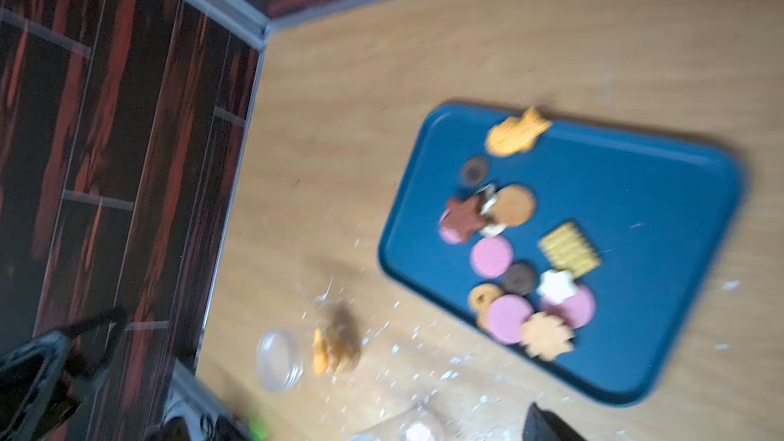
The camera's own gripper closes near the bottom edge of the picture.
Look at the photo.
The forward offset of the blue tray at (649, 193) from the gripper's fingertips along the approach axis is 0.23 metres.
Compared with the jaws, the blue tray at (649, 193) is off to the right.
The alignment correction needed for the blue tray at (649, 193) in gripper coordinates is 0.26 metres to the right and 0.02 metres down.
